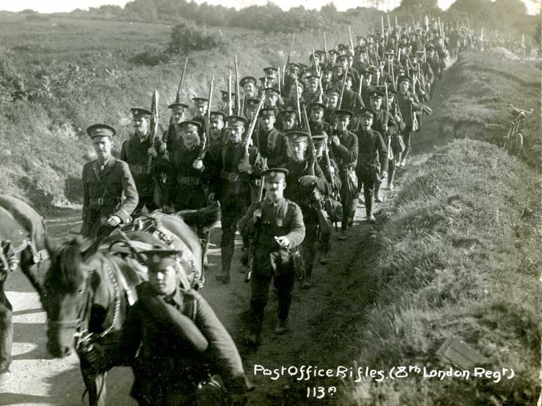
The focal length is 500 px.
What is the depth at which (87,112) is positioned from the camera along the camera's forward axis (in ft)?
44.4

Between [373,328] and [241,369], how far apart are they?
1.91 metres

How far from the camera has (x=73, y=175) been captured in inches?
469

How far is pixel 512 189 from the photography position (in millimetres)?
8812

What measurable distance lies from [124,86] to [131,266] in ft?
40.3

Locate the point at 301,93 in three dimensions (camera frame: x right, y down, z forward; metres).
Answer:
(0.80, -2.85, 12.98)

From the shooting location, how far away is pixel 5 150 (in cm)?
1115

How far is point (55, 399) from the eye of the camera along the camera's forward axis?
465cm

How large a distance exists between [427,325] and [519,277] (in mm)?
1538

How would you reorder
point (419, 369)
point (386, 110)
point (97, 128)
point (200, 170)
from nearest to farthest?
point (419, 369) → point (97, 128) → point (200, 170) → point (386, 110)

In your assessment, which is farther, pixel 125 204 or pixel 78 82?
pixel 78 82

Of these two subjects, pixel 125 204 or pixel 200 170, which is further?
pixel 200 170

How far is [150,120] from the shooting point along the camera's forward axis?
27.9 feet

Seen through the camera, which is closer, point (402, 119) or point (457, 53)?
point (402, 119)

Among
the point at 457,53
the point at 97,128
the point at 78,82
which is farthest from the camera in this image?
the point at 457,53

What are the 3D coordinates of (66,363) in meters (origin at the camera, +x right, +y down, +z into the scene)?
(-2.16, 1.68, 5.27)

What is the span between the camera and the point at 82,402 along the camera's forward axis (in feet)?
13.7

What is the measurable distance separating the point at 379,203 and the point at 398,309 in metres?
6.23

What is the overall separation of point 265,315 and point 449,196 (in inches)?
153

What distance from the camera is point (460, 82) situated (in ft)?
72.5

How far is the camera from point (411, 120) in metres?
13.6

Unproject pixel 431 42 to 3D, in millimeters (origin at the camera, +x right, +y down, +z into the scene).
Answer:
(8395, -8395, 26125)

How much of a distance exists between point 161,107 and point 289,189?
9491mm
